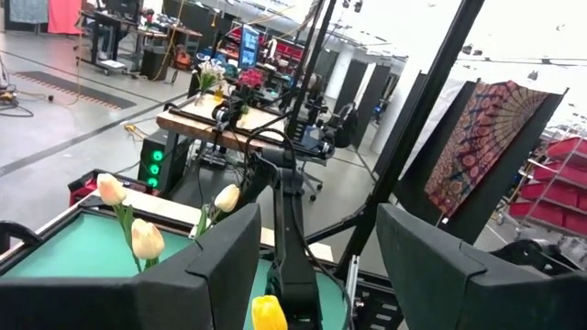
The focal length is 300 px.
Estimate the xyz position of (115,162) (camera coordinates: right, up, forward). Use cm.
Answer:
(-165.2, 4.4, 270.6)

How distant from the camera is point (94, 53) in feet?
16.631

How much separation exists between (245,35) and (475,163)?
2.549 m

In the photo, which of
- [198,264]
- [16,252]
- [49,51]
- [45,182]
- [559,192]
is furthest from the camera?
[49,51]

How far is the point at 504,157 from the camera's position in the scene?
2.456 meters

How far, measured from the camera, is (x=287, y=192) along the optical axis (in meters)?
0.509

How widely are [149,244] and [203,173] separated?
243.6 cm

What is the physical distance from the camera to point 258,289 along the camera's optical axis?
2.420ft

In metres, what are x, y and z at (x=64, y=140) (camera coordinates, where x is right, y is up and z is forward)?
(-2.161, 0.251, 2.755)

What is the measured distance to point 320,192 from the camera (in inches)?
143.03

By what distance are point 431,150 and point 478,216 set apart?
1083mm

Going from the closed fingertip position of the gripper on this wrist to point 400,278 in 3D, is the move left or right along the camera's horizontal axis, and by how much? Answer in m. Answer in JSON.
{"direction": "right", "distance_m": 0.021}

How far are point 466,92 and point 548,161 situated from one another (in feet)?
7.642

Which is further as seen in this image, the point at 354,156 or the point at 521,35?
the point at 354,156

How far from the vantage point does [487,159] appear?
256.3cm

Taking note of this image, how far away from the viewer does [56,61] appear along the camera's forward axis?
15.411ft

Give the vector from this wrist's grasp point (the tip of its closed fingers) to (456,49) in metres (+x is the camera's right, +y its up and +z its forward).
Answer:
(0.340, 0.276, 0.530)

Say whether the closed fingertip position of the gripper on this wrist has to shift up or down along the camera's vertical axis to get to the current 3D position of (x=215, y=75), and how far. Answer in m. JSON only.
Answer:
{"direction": "up", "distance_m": 0.652}

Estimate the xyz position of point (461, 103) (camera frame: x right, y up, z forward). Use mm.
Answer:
(1794, 694, 3180)

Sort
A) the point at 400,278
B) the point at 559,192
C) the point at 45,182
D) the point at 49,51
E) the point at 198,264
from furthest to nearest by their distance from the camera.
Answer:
1. the point at 49,51
2. the point at 559,192
3. the point at 45,182
4. the point at 400,278
5. the point at 198,264

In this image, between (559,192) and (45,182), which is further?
(559,192)

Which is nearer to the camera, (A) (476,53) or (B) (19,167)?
(B) (19,167)

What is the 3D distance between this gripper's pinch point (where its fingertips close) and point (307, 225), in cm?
282.0

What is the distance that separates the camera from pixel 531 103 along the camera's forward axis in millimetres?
2304

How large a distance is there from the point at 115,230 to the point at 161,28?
220.16 inches

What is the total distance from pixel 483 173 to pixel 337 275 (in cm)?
229.7

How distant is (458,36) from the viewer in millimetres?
631
